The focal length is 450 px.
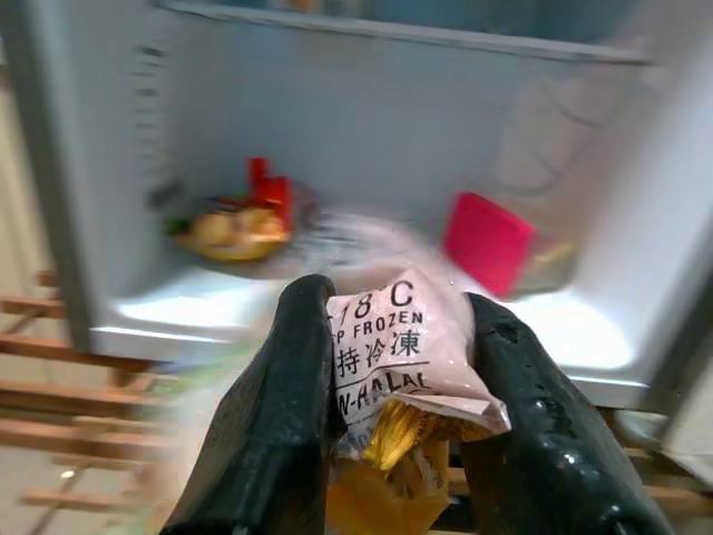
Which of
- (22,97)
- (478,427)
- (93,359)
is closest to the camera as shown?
(478,427)

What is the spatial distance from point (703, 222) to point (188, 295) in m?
0.33

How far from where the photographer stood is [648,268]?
292 mm

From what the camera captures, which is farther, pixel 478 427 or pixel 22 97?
pixel 22 97

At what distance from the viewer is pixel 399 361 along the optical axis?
65 mm

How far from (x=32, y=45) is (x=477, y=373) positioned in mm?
267

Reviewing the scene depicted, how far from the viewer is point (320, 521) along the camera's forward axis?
0.200 feet

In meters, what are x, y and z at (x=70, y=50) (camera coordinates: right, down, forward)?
(-0.146, -0.107, 0.226)

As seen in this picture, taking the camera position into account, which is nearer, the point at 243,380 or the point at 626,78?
the point at 243,380

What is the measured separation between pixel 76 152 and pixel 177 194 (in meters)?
0.12

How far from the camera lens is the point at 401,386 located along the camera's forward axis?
64mm

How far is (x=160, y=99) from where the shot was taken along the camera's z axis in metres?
0.32

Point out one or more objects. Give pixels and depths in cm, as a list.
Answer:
- frozen-food bag [407,347]: 6.6 cm

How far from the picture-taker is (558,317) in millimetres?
343

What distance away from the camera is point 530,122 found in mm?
410

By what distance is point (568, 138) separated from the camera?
0.40 meters

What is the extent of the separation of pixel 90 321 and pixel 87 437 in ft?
0.25

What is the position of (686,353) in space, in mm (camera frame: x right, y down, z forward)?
(201, 57, 268)
